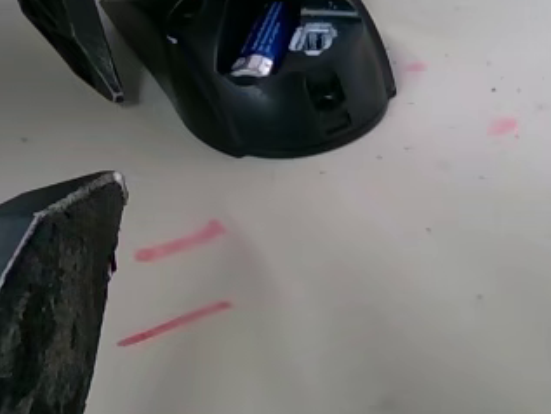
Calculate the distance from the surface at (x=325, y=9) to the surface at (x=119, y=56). about 68 millimeters
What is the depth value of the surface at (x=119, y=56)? about 213 millimeters
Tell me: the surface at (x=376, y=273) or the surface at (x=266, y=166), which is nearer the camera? the surface at (x=376, y=273)
